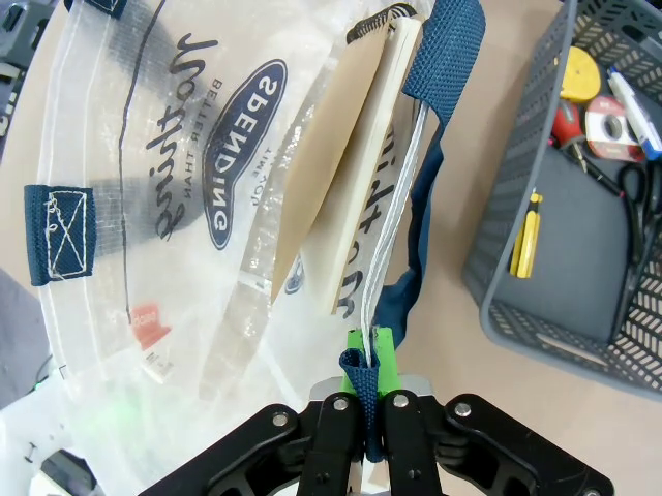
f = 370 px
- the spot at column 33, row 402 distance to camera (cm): 43.8
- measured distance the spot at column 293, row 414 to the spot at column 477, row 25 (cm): 12.1
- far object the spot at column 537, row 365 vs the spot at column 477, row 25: spot at column 537, row 365
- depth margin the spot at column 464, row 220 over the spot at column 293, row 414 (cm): 25.1
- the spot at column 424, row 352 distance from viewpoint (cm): 37.1
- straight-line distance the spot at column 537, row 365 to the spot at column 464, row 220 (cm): 18.8
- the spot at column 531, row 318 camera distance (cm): 32.7
